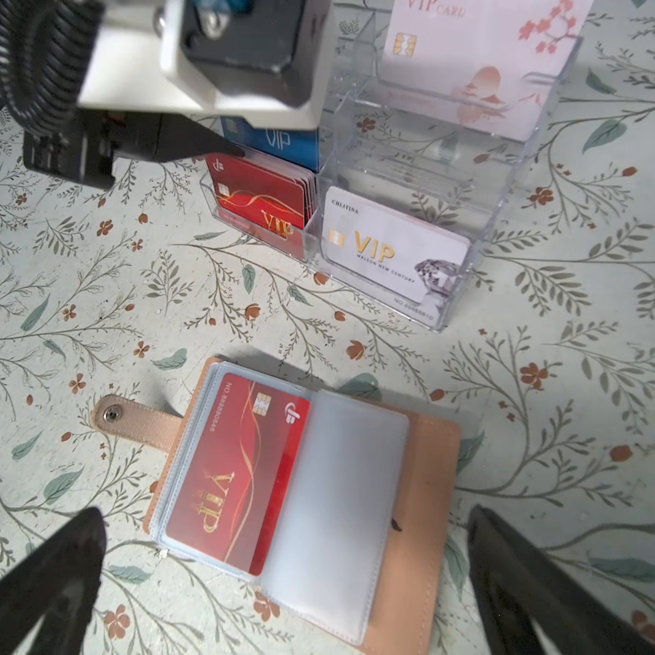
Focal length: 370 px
To slide the red VIP card seen at (236, 483) toward the white VIP card seen at (399, 251), which way should I push it, left or right, from the camera's view?
right
Scrolling through this picture from its lower end, which of the white VIP card seen at (399, 251) or the blue VIP card seen at (290, 144) do you come across first?
the white VIP card
If the arm is centered on the red VIP card seen at (236, 483) and needs to be centered on the white VIP card seen at (399, 251), does it move right or left in the camera view?
right
To give the blue VIP card seen at (290, 144) more sideways clearance from the pink VIP card seen at (468, 51), which way should the blue VIP card seen at (290, 144) be slid in the image, right or left?
left
If I push the pink VIP card seen at (468, 51) from its left side, will it move toward the centre or away from the centre of the photo?
away from the centre
